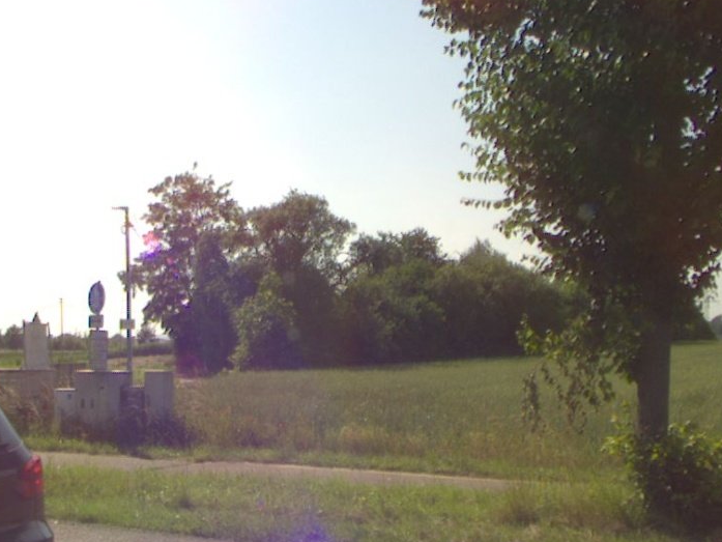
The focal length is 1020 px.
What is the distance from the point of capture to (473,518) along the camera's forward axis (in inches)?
389

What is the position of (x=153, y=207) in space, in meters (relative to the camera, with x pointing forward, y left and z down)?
(70.09, 14.43, -4.29)

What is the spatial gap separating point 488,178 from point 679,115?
2.02 metres

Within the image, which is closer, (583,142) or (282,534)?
(282,534)

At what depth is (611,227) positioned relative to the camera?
359 inches

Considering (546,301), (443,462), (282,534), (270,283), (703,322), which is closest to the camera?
(282,534)

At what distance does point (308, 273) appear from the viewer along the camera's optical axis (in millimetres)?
47266

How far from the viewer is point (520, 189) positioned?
1009cm

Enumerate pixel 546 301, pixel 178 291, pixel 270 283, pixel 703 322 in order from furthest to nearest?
pixel 178 291, pixel 546 301, pixel 270 283, pixel 703 322

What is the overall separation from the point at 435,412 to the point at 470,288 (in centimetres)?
4095

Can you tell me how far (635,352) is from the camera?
959cm

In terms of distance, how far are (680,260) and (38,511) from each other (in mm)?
6732

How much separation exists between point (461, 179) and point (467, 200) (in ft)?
0.85

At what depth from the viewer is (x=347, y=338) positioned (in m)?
49.5

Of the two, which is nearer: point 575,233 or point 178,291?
point 575,233

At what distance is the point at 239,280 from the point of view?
49040 millimetres

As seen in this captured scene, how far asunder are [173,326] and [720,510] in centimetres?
6381

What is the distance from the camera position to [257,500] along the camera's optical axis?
11097 mm

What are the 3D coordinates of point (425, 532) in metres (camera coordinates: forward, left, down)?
(9.31, -0.57, 2.29)

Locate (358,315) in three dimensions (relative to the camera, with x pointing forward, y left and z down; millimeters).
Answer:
(49850, 191, 2089)

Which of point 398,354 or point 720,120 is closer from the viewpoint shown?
point 720,120

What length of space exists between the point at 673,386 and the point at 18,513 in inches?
282

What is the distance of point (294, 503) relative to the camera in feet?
36.1
